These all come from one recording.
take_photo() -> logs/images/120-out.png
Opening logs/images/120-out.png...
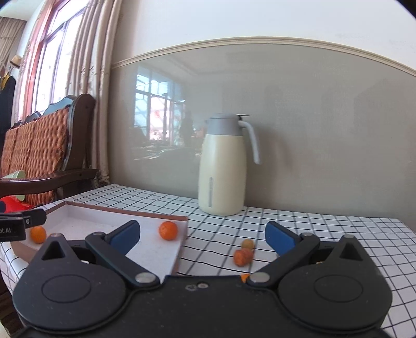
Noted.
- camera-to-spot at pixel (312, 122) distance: 509 millimeters.
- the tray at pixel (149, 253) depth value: 323 millimeters.
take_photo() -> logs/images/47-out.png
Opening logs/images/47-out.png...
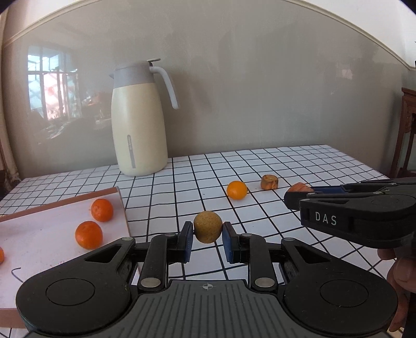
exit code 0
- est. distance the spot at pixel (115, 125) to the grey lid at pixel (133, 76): 121 millimeters.
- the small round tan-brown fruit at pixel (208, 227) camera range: 142 millimeters.
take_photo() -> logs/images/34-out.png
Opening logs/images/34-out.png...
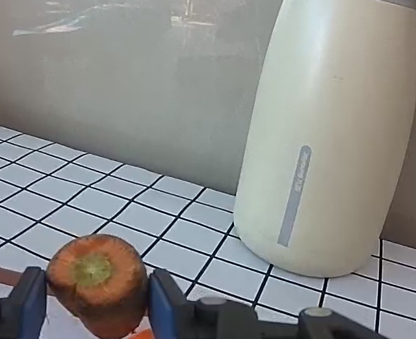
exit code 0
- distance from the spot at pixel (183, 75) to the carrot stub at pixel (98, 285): 401 millimeters.
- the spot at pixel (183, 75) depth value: 511 millimeters.
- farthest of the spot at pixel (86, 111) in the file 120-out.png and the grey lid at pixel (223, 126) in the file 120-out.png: The spot at pixel (86, 111) in the file 120-out.png.
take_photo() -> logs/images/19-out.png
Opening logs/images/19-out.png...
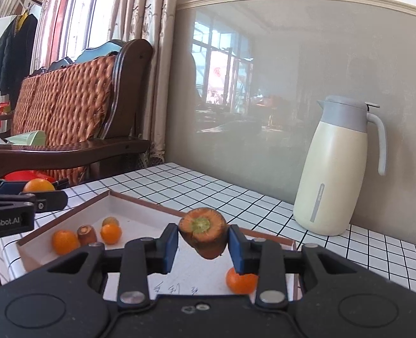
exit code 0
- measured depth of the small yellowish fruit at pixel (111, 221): 344 millimeters.
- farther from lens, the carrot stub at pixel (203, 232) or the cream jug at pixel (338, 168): The cream jug.
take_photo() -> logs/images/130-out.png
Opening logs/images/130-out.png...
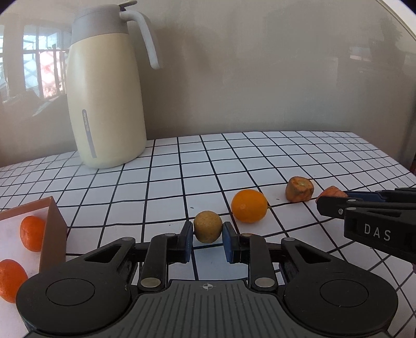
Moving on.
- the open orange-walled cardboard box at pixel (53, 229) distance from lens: 137 millimeters.
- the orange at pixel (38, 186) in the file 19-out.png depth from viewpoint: 176 millimeters.
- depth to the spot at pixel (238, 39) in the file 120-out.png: 537 millimeters.
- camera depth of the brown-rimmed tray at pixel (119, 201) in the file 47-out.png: 306 millimeters.
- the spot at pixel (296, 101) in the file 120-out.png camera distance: 516 millimeters.
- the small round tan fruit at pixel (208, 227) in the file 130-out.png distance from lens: 141 millimeters.
